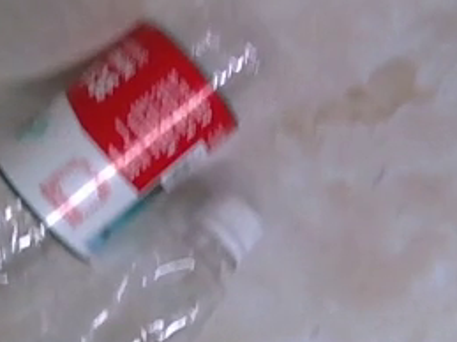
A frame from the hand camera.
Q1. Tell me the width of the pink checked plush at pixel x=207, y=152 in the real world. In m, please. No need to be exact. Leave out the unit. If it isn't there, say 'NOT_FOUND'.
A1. NOT_FOUND

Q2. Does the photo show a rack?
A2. nope

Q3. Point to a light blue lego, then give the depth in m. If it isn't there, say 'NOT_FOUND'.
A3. NOT_FOUND

